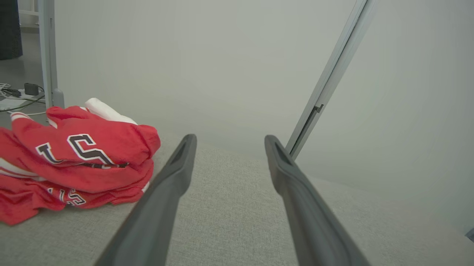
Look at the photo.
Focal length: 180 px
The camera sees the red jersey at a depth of 20.3cm.
